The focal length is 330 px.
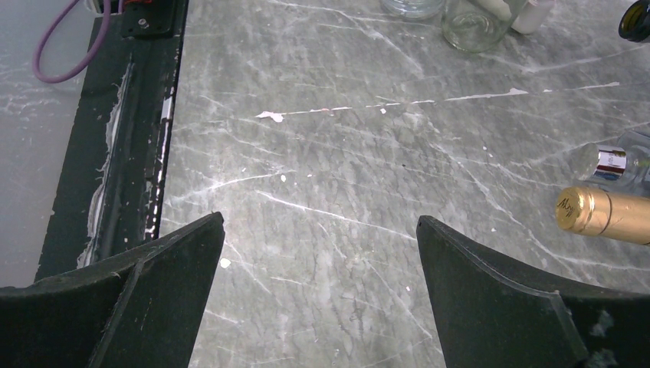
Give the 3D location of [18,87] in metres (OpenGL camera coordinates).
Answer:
(-0.408, 0.123, -0.429)

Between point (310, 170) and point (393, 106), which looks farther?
point (393, 106)

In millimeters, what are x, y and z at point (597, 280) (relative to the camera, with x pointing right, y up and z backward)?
(254, -94, -314)

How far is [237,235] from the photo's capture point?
0.345 metres

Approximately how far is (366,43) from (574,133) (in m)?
0.272

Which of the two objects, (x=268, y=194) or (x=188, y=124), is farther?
(x=188, y=124)

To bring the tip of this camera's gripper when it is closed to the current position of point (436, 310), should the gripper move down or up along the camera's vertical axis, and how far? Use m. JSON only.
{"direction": "down", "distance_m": 0.029}

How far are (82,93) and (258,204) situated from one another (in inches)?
11.16

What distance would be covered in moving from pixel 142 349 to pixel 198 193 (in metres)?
0.294

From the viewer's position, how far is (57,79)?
0.428m

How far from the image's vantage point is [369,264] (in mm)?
328

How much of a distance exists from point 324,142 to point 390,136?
7.6 centimetres

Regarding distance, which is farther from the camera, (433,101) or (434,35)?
(434,35)

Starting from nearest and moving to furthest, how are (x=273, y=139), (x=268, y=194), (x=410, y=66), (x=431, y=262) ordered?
(x=431, y=262) < (x=268, y=194) < (x=273, y=139) < (x=410, y=66)

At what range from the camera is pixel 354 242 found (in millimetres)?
337

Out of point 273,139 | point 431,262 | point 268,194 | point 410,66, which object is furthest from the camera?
point 410,66

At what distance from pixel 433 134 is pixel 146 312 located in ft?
1.144

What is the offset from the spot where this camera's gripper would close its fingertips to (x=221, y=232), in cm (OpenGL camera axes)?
(-4.4, -0.4, -0.1)

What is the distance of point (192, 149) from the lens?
0.387 metres

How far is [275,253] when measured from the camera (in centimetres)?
33.6

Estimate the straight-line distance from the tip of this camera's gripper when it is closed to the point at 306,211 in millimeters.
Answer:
204

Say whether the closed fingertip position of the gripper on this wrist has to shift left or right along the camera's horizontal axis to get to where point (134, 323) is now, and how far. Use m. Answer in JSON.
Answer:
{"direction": "left", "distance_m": 0.045}

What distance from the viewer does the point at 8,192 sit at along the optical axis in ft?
1.218

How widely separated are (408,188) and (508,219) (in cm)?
10.5

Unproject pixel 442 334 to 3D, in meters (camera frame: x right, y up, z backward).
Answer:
(0.039, -0.053, -0.116)

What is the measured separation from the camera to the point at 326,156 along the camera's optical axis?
1.234 feet

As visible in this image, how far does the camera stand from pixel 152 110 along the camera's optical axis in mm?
409
